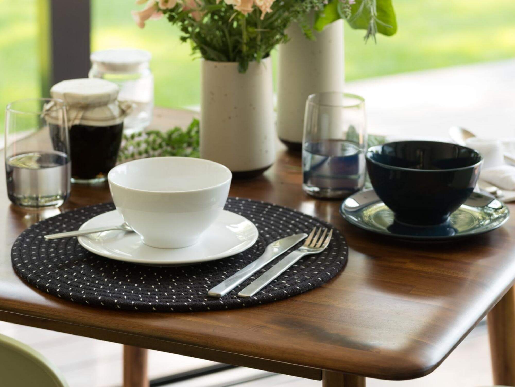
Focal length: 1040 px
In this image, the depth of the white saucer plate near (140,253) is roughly 115 centimeters.
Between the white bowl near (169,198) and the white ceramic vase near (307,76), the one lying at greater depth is the white ceramic vase.
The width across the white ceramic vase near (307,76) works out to 11 centimeters.
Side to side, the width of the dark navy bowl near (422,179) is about 13 centimeters.
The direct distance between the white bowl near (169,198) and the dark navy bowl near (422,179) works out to 31 centimeters.
